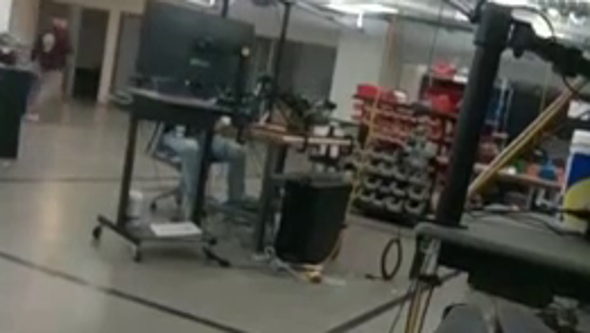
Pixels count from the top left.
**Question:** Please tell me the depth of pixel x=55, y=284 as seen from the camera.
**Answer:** 3.248 meters

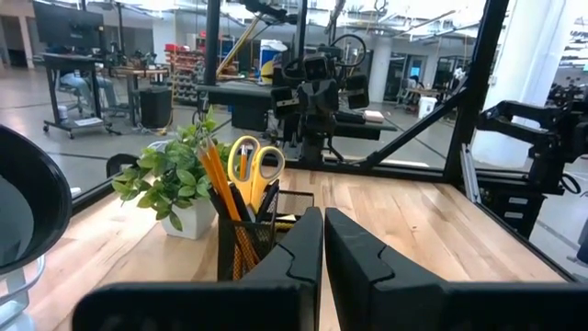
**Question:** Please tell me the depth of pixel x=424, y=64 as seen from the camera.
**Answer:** 4.134 meters

